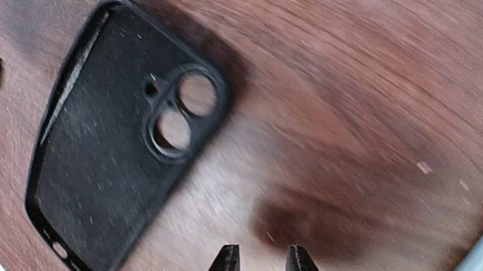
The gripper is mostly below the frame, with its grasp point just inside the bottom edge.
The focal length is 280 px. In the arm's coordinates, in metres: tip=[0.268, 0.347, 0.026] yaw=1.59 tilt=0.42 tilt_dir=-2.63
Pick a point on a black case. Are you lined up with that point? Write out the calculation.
Black case: pixel (102, 179)
Spot straight below the gripper: (270, 241)
Error right in the image ~ -0.082 m
Error up in the image ~ 0.022 m
Image right, in the arm's axes = (cos(yaw), sin(yaw)) = (cos(1.59), sin(1.59)) = (-0.019, 1.000)
Image up, in the arm's axes = (-sin(yaw), cos(yaw)) = (-1.000, -0.019)
Move = error right * image right + error up * image up = -0.082 * (-0.019, 1.000) + 0.022 * (-1.000, -0.019) = (-0.020, -0.082) m
Target = tip + move = (0.268, 0.347) + (-0.020, -0.082) = (0.248, 0.265) m
Length of the move = sqrt((-0.020)**2 + (-0.082)**2) = 0.084 m
Lined up (within 0.02 m)? 0.084 >= 0.02, so no
